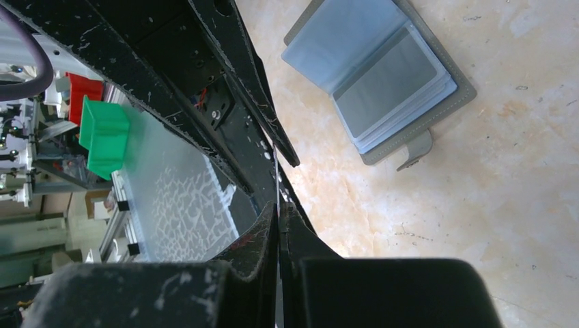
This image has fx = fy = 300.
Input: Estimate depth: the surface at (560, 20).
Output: ~7.0 in
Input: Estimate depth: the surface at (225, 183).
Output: ~17.2 in
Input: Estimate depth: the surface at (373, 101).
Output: ~10.0 in
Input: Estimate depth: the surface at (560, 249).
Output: ~7.2 in
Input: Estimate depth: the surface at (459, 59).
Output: ~8.6 in
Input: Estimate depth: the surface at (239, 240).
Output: ~3.8 in
